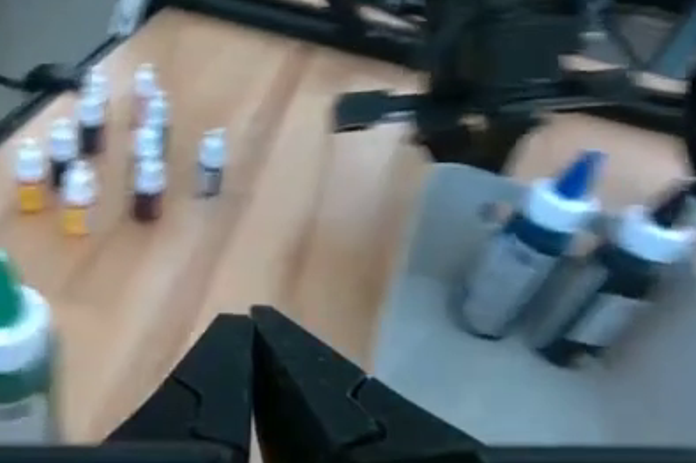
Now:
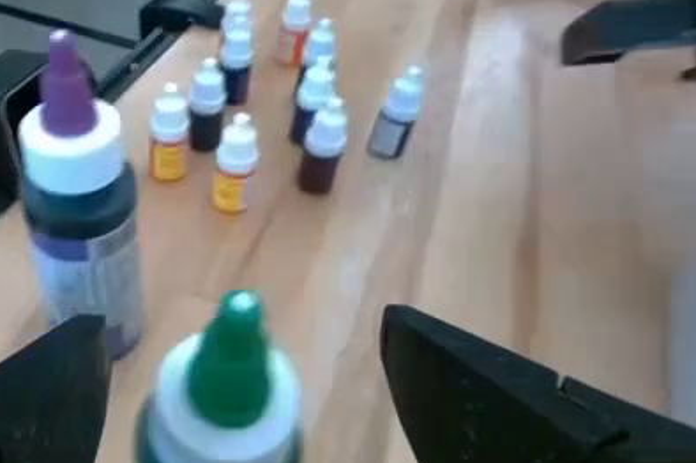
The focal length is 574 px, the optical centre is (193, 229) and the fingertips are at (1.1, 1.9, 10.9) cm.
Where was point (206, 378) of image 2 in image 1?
out of view
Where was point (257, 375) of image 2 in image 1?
[11, 293]
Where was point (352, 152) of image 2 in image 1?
[177, 192]
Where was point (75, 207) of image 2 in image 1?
out of view
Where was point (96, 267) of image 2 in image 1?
out of view
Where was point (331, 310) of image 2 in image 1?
[144, 302]
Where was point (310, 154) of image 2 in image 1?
[136, 192]
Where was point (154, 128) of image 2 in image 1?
[18, 170]
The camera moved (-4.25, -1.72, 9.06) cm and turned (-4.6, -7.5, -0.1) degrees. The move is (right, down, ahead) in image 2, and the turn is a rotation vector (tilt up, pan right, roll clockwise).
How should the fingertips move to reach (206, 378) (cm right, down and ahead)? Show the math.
In image 1: out of view, so can't triangulate
Depth ~ 9.3 cm
Right of the camera = (x - centre x) * depth / focal length = (206 - 193) * 9.3 / 574 = 0.2 cm
Down from the camera = (y - centre y) * depth / focal length = (378 - 229) * 9.3 / 574 = 2.4 cm
Offset = (right, down, depth) - fingertips = (0.2, 2.4, 9.3) - (1.1, 1.9, 10.9) = (-0.9, 0.5, -1.6) cm
Between the fingers? yes
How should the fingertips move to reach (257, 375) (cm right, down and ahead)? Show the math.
In image 1: (11, 293)
Lens distortion: small
Corrected for the turn = (11, 293) rotated by (4.6, 7.5, 0.1) degrees = (92, 245)
Shift in x = 92 - 257 = -165 px
Pixels from centre = 92 - 193 = -101 px
Depth = (focal length * move right - pixels from centre * move ahead) / shift = (574 * (-4.25) - (-101) * 9.06) / (-165) = (-2439.5 - (-915.06)) / (-165) = -1524.44 / (-165) = 9.2 cm
Right of the camera = (x - centre x) * depth / focal length = (257 - 193) * 9.2 / 574 = 1.0 cm
Down from the camera = (y - centre y) * depth / focal length = (375 - 229) * 9.2 / 574 = 2.3 cm
Offset = (right, down, depth) - fingertips = (1.0, 2.3, 9.2) - (1.1, 1.9, 10.9) = (-0.1, 0.4, -1.7) cm
Between the fingers? yes
